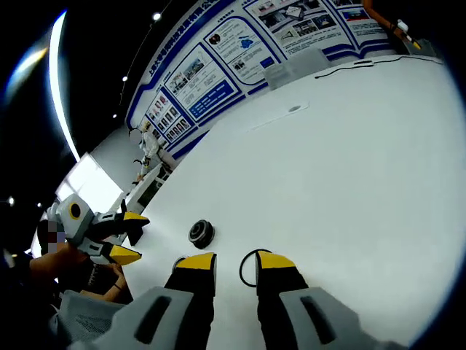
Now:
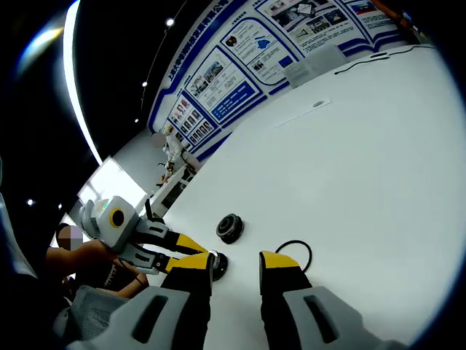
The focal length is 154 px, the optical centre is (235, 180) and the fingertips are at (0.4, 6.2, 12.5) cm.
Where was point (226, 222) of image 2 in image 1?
[197, 227]
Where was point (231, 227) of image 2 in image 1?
[202, 233]
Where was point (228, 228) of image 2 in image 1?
[199, 234]
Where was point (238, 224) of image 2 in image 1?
[209, 230]
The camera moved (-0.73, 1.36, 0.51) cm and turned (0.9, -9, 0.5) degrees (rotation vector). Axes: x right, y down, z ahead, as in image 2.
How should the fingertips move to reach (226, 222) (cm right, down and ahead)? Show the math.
Match in image 1: (197, 227)
Lens distortion: small
With the camera's turn undone = (197, 227) rotated by (-0.9, 9, -0.5) degrees = (222, 229)
Disparity in y = 229 - 222 = 7 px, too small to triangulate
Depth by eye ≈ 22.5 cm
Right of the camera = (x - centre x) · depth / focal length = (226 - 235) · 22.5 / 154 = -1.3 cm
Down from the camera = (y - centre y) · depth / focal length = (222 - 180) · 22.5 / 154 = 6.1 cm
From the fingertips = (right, down, depth) - fingertips = (-1.3, 6.1, 22.5) - (0.4, 6.2, 12.5) = (-1.7, -0.1, 10.0) cm
Between the fingers? no
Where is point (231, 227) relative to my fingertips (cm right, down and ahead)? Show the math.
Match in image 1: (202, 233)
Lens distortion: small
With the camera's turn undone = (202, 233) rotated by (-0.9, 9, -0.5) degrees = (227, 235)
Disparity in y = 235 - 227 = 8 px, too small to triangulate
Depth by eye ≈ 20.6 cm
Right of the camera ≈ -0.6 cm
Down from the camera ≈ 6.5 cm
From the fingertips = (right, down, depth) - fingertips = (-0.6, 6.5, 20.6) - (0.4, 6.2, 12.5) = (-1.0, 0.3, 8.1) cm
Between the fingers? no
